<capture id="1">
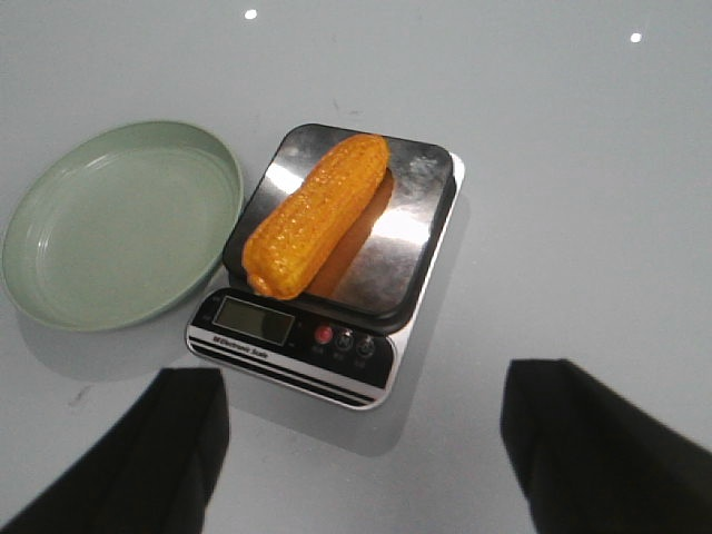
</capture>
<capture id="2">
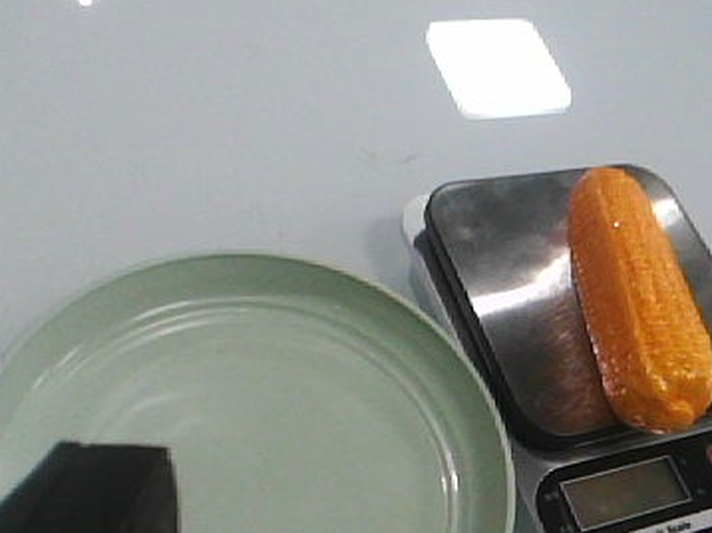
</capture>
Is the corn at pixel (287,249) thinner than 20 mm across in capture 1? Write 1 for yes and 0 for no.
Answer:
0
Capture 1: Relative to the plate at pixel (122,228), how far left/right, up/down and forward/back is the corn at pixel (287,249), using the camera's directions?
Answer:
Right 147 mm / down 18 mm / back 119 mm
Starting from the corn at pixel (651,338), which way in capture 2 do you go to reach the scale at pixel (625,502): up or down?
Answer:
Down
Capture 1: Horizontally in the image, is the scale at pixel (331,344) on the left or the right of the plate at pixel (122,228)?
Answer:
Right
